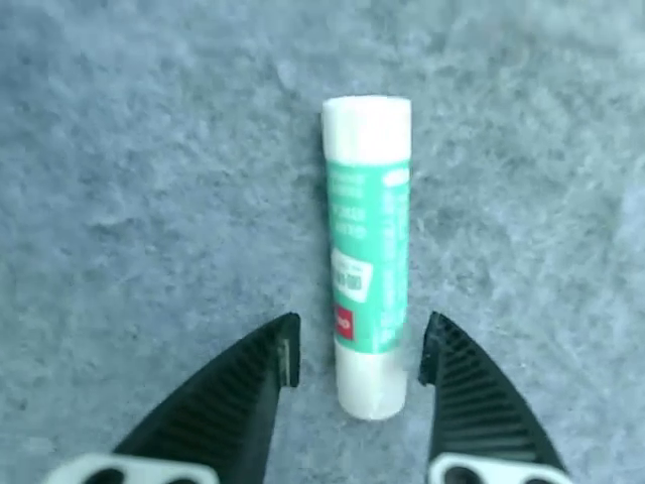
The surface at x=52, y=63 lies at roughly 109 millimeters from the camera.
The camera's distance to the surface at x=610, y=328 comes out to 132 millimeters.
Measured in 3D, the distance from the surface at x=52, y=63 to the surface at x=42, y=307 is 70 millimeters.
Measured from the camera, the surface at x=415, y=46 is 106 millimeters away.
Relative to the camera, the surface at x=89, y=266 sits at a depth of 129 millimeters.
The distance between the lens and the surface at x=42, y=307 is 134 millimeters.
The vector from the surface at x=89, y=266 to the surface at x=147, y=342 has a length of 28 millimeters.
